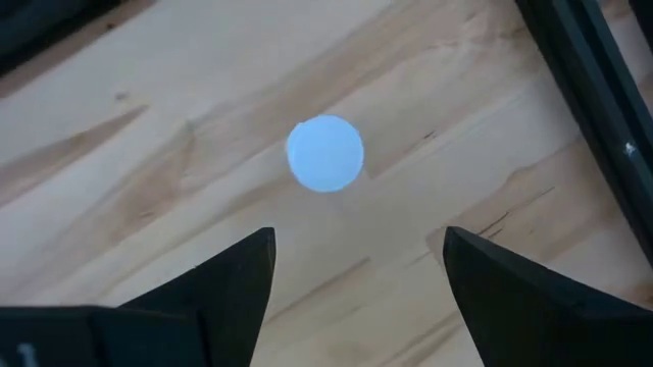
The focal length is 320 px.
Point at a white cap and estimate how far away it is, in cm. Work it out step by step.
Pixel: (324, 152)
Endpoints: (311, 118), (340, 188)
Size in the image = √((340 - 311)² + (188 - 118)²) = 76 px
Actual size ≈ 2.6 cm
Depth = focal length · actual size / size in the image = 320 · 2.6 / 76 = 10.9 cm
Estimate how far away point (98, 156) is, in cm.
16.8
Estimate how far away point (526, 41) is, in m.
0.175
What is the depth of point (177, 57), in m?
0.165
